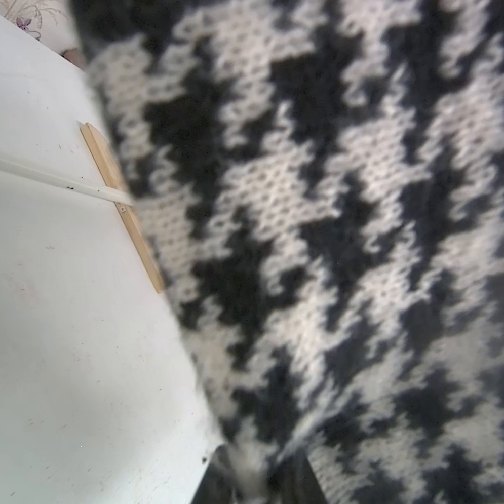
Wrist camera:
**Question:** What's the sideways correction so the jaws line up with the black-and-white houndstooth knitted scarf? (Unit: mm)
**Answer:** right by 38

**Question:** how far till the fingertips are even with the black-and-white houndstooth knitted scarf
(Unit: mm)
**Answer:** 12

